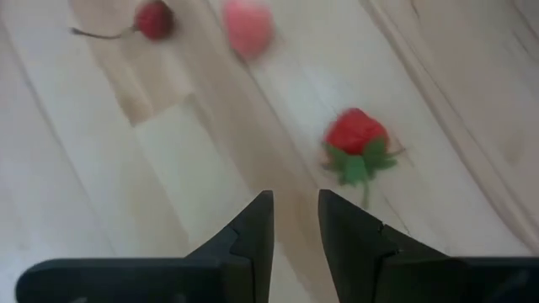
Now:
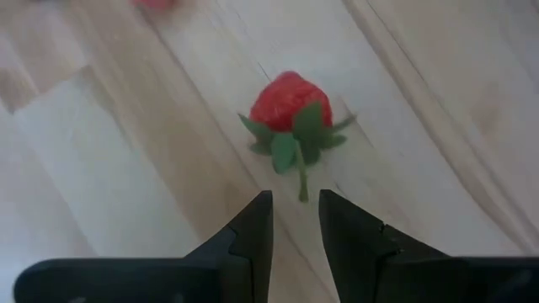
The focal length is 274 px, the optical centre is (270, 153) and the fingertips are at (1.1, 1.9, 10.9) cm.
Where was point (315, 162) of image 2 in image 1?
[371, 180]
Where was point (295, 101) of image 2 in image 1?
[365, 133]
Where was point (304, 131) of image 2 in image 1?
[366, 156]
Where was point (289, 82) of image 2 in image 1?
[357, 118]
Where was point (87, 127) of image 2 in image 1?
[189, 141]
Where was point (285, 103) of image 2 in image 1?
[354, 134]
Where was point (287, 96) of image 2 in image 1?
[355, 129]
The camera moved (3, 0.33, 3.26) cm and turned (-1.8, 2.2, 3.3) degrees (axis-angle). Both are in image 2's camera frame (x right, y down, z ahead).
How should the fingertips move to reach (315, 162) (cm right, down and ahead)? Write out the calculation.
Match in image 1: (371, 180)
Lens distortion: small
With the camera's turn undone = (371, 180) rotated by (1.8, -2.2, -3.3) degrees = (360, 166)
Shift in x = 360 - 315 = 45 px
Pixels from centre = 360 - 270 = 90 px
Depth = (focal length × move right - pixels from centre × move ahead) / shift = (274 × 3 - 90 × 3.26) / 45 = (822 - 293.4) / 45 = 528.6 / 45 = 11.7 cm
Right of the camera = (x - centre x) × depth / focal length = (315 - 270) × 11.7 / 274 = 1.9 cm
Down from the camera = (y - centre y) × depth / focal length = (162 - 153) × 11.7 / 274 = 0.4 cm
Offset = (right, down, depth) - fingertips = (1.9, 0.4, 11.7) - (1.1, 1.9, 10.9) = (0.8, -1.5, 0.8) cm
Would closing now pinch that exact spot? maybe
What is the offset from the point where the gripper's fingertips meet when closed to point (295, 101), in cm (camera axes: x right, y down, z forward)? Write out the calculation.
Match in image 1: (365, 133)
Lens distortion: small
With the camera's turn undone = (365, 133) rotated by (1.8, -2.2, -3.3) degrees = (352, 120)
Shift in x = 352 - 295 = 57 px
Pixels from centre = 352 - 270 = 82 px
Depth = (focal length × move right - pixels from centre × move ahead) / shift = (274 × 3 - 82 × 3.26) / 57 = (822 - 267.32) / 57 = 554.68 / 57 = 9.7 cm
Right of the camera = (x - centre x) × depth / focal length = (295 - 270) × 9.7 / 274 = 0.9 cm
Down from the camera = (y - centre y) × depth / focal length = (101 - 153) × 9.7 / 274 = -1.8 cm
Offset = (right, down, depth) - fingertips = (0.9, -1.8, 9.7) - (1.1, 1.9, 10.9) = (-0.2, -3.7, -1.2) cm
Would closing now pinch that exact spot? no
